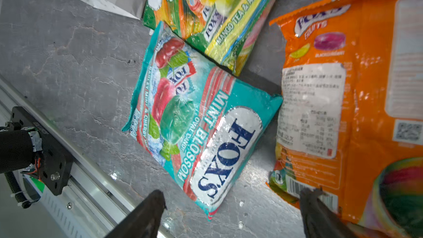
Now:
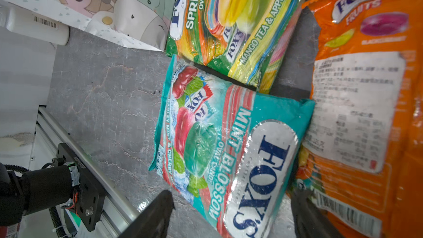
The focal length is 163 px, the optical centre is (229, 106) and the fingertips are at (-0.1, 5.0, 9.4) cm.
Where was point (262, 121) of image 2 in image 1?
[237, 106]
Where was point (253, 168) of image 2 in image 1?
[222, 144]
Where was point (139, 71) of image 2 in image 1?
[112, 37]
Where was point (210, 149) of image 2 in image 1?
[186, 121]
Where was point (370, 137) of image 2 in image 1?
[326, 130]
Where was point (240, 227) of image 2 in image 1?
[203, 189]
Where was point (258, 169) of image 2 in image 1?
[226, 145]
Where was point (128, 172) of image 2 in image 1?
[98, 139]
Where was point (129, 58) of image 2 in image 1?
[100, 21]
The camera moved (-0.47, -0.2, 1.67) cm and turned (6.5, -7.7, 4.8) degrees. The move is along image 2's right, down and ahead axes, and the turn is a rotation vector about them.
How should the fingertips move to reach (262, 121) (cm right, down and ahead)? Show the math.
Same point in image 1: (237, 106)
Lens distortion: small
With the camera's turn undone = (237, 106) rotated by (-6.5, 7.7, -4.8) degrees = (260, 123)
Shift in x = 260 - 262 = -2 px, too small to triangulate
Estimated depth ≈ 10.3 cm
Right of the camera = (x - centre x) × depth / focal length = (262 - 229) × 10.3 / 163 = 2.1 cm
Down from the camera = (y - centre y) × depth / focal length = (121 - 106) × 10.3 / 163 = 0.9 cm
Offset = (right, down, depth) - fingertips = (2.1, 0.9, 10.3) - (-0.1, 5.0, 9.4) = (2.2, -4.1, 0.9) cm
Between the fingers? no
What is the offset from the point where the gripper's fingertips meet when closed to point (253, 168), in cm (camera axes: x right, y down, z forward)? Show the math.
Same point in image 1: (222, 144)
Lens distortion: small, but non-square pixels can throw off triangulation
Estimated depth ≈ 10.6 cm
Right of the camera ≈ 1.5 cm
Down from the camera ≈ 3.8 cm
Offset = (right, down, depth) - fingertips = (1.5, 3.8, 10.6) - (-0.1, 5.0, 9.4) = (1.6, -1.2, 1.2) cm
Between the fingers? no
